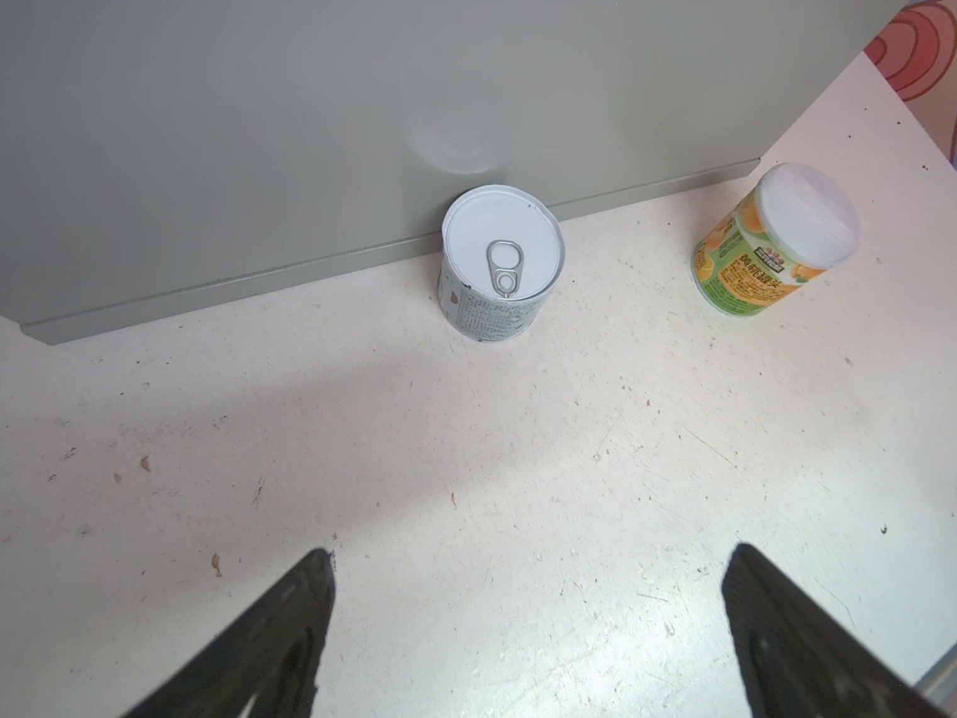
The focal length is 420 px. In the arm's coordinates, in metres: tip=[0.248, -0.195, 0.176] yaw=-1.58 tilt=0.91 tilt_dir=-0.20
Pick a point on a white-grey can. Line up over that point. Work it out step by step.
White-grey can: pixel (504, 245)
Where the gripper would land: (453, 555)
Error right in the image ≈ 0.015 m
Error up in the image ≈ 0.155 m
Image right, in the arm's axes = (cos(yaw), sin(yaw)) = (cos(-1.58), sin(-1.58)) = (-0.009, -1.000)
Image up, in the arm's axes = (-sin(yaw), cos(yaw)) = (1.000, -0.009)
Move = error right * image right + error up * image up = 0.015 * (-0.009, -1.000) + 0.155 * (1.000, -0.009) = (0.155, -0.016) m
Target = tip + move = (0.248, -0.195) + (0.155, -0.016) = (0.403, -0.211) m
Length of the move = sqrt(0.155^2 + (-0.016)^2) = 0.156 m
Already lined up (within 0.02 m)? 0.156 >= 0.02, so no
